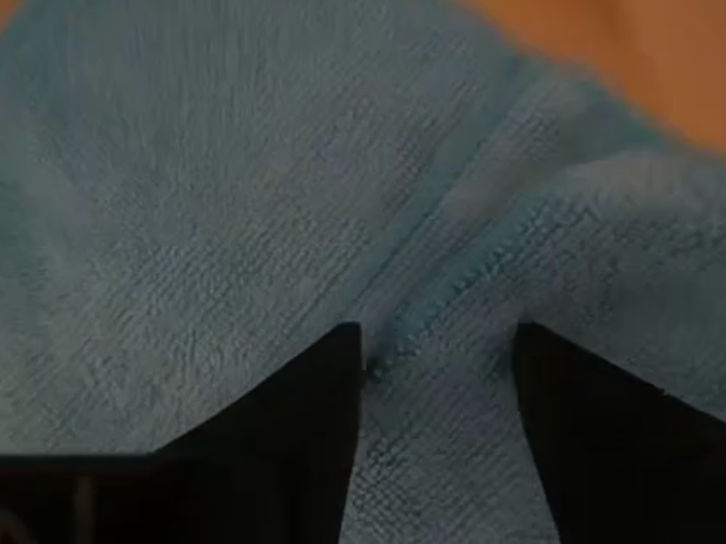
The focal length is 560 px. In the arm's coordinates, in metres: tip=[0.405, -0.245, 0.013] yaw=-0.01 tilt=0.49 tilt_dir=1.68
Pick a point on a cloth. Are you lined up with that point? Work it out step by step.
Cloth: at (420, 271)
Spot straight below the gripper: (449, 354)
Offset right in the image ≈ -0.006 m
Offset up in the image ≈ 0.018 m
Image right, in the arm's axes = (cos(yaw), sin(yaw)) = (cos(-0.01), sin(-0.01)) = (1.000, -0.010)
Image up, in the arm's axes = (-sin(yaw), cos(yaw)) = (0.010, 1.000)
Move = offset right × image right + offset up × image up = -0.006 × (1.000, -0.010) + 0.018 × (0.010, 1.000) = (-0.006, 0.018) m
Goal = tip + move = (0.405, -0.245) + (-0.006, 0.018) = (0.399, -0.227) m
Length of the move = √((-0.006)² + 0.018²) = 0.019 m
Lined up (within 0.02 m)? 0.019 < 0.02, so yes
